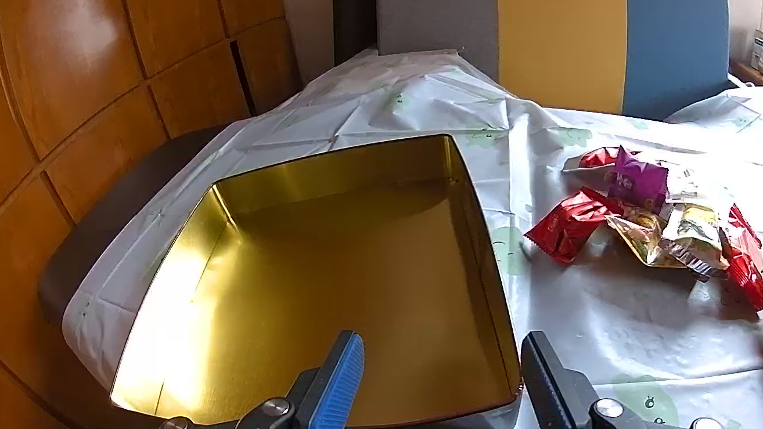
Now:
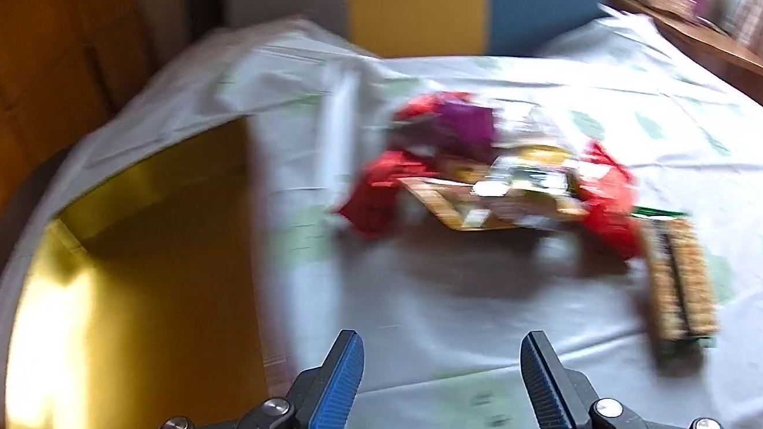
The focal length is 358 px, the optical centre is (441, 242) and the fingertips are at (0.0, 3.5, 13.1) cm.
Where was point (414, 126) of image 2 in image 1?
[591, 172]
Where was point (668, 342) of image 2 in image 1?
out of view
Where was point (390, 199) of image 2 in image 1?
[588, 232]
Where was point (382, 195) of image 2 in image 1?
[581, 227]
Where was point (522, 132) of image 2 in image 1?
[685, 192]
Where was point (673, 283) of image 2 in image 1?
out of view
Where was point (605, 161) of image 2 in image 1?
[740, 224]
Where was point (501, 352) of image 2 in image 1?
[664, 368]
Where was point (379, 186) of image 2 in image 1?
[581, 219]
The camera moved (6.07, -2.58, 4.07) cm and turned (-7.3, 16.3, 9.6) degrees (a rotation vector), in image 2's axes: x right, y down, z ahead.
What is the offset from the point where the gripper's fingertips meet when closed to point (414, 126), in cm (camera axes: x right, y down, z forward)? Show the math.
Same point in image 1: (591, 172)
Lens distortion: too large to triangulate
Depth: about 30.9 cm
Right of the camera: about -2.4 cm
Down from the camera: about -10.5 cm
From the fingertips = (right, down, depth) - fingertips = (-2.4, -10.5, 30.9) - (0.0, 3.5, 13.1) = (-2.4, -14.0, 17.8) cm
Between the fingers? no
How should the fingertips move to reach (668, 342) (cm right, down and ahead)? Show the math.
Same point in image 1: out of view, so can't triangulate
Depth: about 18.1 cm
Right of the camera: about 13.9 cm
Down from the camera: about 6.1 cm
From the fingertips = (right, down, depth) - fingertips = (13.9, 6.1, 18.1) - (0.0, 3.5, 13.1) = (13.9, 2.6, 5.0) cm
Between the fingers? no
